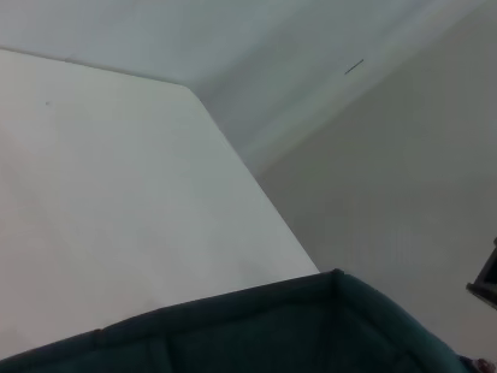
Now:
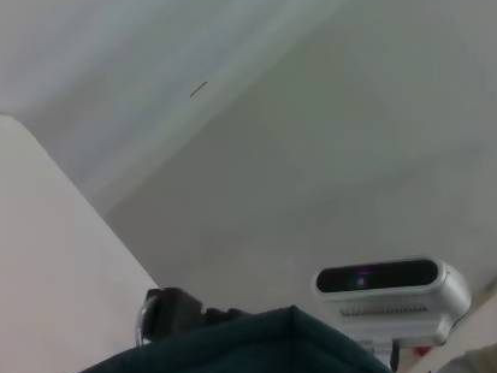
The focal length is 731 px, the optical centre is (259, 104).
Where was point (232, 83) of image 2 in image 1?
[387, 61]
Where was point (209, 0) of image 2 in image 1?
out of view
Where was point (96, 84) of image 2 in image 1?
[263, 59]
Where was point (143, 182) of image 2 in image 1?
[290, 151]
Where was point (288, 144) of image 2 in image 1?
[438, 126]
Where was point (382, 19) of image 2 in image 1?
out of view
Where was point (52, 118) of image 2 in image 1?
[219, 88]
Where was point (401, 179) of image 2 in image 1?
out of view
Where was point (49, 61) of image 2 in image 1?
[225, 37]
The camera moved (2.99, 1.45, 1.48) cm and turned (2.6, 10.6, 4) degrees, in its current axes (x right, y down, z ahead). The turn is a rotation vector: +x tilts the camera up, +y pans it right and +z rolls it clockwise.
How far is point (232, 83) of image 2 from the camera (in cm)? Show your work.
Same point in image 1: (387, 61)
Lens distortion: small
Corrected for the turn = (387, 61) rotated by (-2.6, -10.6, -4) degrees = (248, 91)
Parallax in x = 248 - 232 = 16 px
Pixels from centre = 248 - 259 = -11 px
Depth = (focal length * move right - pixels from centre * move ahead) / parallax = (731 * 2.99 - (-11) * 1.48) / 16 = (2185.69 - (-16.28)) / 16 = 2201.97 / 16 = 137.6 cm
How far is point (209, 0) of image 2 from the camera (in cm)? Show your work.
Same point in image 1: out of view, so can't triangulate
Depth by eye ≈ 90.5 cm
